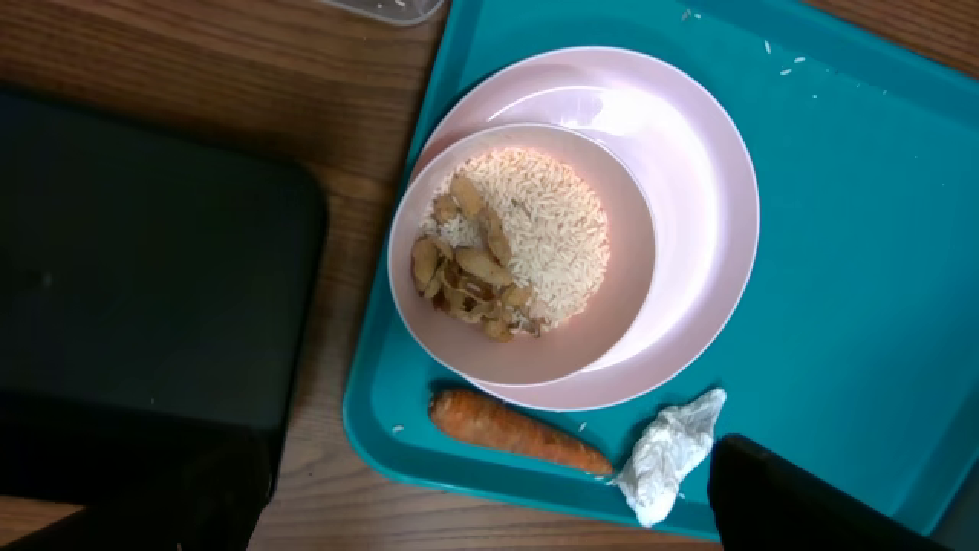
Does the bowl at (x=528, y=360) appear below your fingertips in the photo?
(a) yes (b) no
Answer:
(b)
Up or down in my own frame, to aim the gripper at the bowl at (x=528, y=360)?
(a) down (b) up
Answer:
(a)
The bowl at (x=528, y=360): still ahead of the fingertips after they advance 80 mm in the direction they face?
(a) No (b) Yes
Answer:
(b)
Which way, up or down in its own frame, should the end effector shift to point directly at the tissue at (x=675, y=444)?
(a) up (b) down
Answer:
(b)
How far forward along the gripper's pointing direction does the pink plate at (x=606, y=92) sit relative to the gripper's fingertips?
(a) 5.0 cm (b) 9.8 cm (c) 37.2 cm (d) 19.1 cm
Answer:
(d)
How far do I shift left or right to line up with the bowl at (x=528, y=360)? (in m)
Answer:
0.019 m right
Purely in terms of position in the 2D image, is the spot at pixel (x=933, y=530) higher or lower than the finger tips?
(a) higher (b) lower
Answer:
(b)
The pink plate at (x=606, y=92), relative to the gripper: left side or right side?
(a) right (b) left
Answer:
(a)
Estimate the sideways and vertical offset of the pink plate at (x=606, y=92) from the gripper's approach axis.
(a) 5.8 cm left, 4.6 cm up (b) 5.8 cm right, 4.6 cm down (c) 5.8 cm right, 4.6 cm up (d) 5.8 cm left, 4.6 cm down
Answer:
(c)
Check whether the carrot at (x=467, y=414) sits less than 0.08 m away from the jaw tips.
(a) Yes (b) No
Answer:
(b)
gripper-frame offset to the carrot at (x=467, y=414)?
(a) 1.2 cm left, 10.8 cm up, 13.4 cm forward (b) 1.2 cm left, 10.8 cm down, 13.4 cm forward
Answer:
(b)
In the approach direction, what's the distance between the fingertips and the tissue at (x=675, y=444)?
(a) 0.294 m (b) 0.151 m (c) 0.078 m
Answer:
(b)
